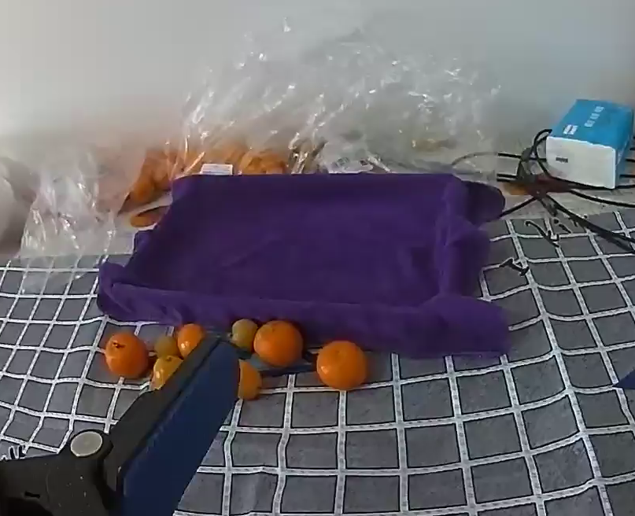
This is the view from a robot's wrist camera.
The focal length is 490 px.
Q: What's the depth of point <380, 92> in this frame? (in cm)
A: It's 57.0 cm away.
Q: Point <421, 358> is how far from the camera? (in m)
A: Close to 0.376 m.
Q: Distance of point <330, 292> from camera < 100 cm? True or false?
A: true
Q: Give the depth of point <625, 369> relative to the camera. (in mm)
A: That's 309 mm.
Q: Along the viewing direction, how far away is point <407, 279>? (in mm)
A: 442 mm from the camera.
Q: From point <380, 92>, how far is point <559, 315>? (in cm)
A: Close to 35.0 cm.
